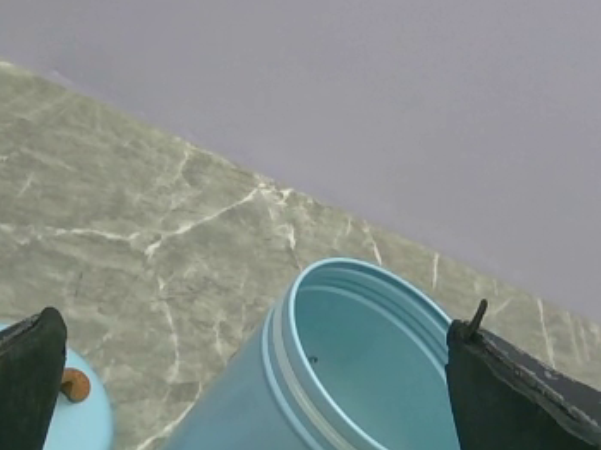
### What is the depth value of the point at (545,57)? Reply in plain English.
The z-distance from the camera to the point at (545,57) is 581mm.

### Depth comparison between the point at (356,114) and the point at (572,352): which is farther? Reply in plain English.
Comparing the point at (356,114) with the point at (572,352), the object at greater depth is the point at (572,352).

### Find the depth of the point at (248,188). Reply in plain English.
The camera is separated from the point at (248,188) by 600mm.

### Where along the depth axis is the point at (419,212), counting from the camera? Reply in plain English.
The camera's distance to the point at (419,212) comes out to 677mm.

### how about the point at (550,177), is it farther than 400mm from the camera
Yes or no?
yes

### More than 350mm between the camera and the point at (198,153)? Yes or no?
yes

